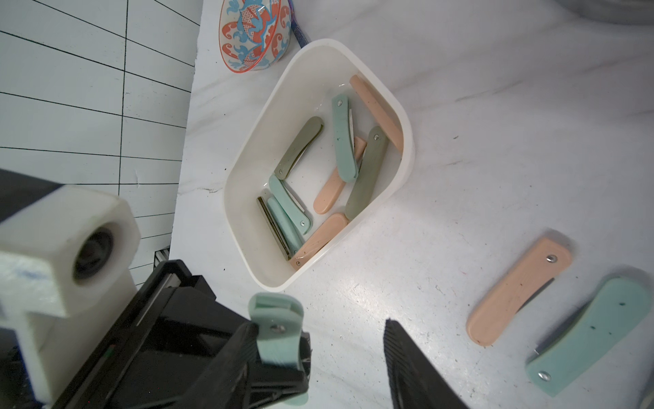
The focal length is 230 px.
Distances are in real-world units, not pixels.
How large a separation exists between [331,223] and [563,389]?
222 millimetres

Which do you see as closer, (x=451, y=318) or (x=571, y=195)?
(x=571, y=195)

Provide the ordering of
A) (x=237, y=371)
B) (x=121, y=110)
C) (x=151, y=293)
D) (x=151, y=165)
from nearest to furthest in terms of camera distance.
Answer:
(x=237, y=371), (x=151, y=293), (x=121, y=110), (x=151, y=165)

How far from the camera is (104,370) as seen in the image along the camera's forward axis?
0.10m

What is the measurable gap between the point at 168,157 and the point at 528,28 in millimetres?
663

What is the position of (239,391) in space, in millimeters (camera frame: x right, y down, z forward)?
(-27, 60, 79)

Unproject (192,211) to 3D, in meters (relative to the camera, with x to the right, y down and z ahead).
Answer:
(-0.274, 0.014, 0.504)

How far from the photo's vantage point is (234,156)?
0.41 metres

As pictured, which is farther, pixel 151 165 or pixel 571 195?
pixel 151 165

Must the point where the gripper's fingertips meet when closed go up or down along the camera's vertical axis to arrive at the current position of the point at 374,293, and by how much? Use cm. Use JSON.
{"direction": "down", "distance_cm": 4.4}

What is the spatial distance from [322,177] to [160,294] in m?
0.20

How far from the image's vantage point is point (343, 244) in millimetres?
283

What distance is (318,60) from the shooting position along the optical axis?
0.23m

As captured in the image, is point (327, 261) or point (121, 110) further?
point (121, 110)

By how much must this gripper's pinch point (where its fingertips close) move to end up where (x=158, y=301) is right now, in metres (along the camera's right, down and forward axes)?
(-0.088, -0.001, 0.031)

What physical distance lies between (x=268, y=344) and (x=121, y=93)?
58.5cm

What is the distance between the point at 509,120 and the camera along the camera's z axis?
186 millimetres

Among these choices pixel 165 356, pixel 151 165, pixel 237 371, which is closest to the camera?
pixel 237 371

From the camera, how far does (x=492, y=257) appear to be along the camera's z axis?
0.644 feet

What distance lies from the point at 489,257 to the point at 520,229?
32 mm

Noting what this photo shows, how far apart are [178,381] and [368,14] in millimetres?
328

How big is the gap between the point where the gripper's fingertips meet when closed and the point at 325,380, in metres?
0.27

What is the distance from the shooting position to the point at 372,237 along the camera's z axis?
0.852ft

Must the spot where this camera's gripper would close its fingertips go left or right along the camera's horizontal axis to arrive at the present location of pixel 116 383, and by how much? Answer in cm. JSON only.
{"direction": "left", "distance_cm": 8.3}

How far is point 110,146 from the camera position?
482 mm

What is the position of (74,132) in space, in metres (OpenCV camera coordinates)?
(-0.463, -0.129, 0.436)

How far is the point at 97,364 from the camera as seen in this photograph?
10.2cm
